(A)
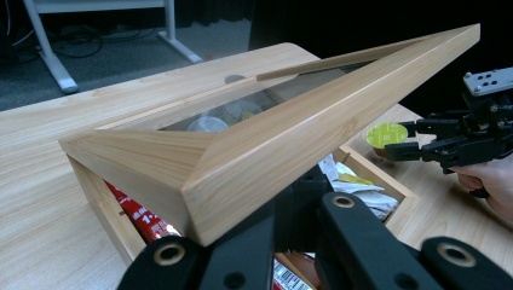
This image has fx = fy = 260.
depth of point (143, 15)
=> approximately 6.7 ft
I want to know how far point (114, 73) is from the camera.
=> approximately 5.1 ft
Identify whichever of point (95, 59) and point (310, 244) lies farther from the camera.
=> point (95, 59)
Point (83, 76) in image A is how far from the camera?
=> approximately 4.8 ft
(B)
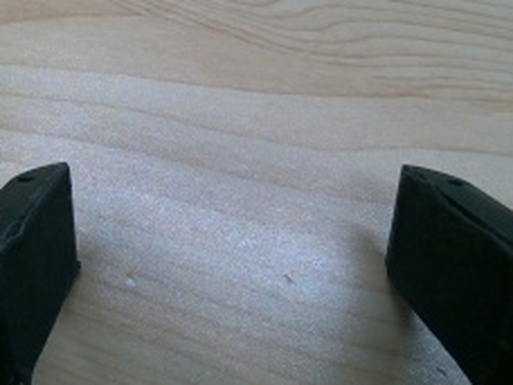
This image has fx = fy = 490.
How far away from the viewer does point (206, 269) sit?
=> approximately 0.3 ft
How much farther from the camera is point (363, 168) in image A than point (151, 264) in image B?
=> 0.5 ft
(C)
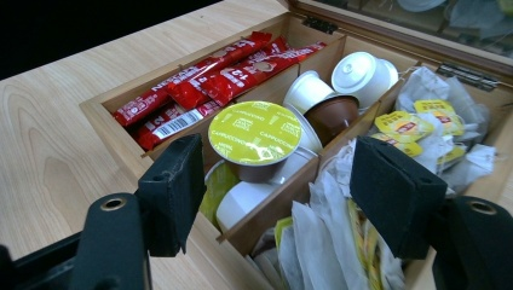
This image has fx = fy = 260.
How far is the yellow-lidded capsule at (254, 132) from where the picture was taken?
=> approximately 0.5 ft
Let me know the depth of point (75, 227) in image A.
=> approximately 0.8 ft
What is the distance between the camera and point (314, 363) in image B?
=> approximately 0.3 ft
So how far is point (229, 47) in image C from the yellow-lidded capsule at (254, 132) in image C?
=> approximately 0.4 ft
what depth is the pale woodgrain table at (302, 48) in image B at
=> approximately 0.4 ft
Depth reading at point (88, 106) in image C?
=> approximately 0.6 ft
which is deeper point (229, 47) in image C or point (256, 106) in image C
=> point (229, 47) in image C
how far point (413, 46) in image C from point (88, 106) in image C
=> approximately 0.8 ft
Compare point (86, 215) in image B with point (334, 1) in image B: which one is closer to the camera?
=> point (86, 215) in image B
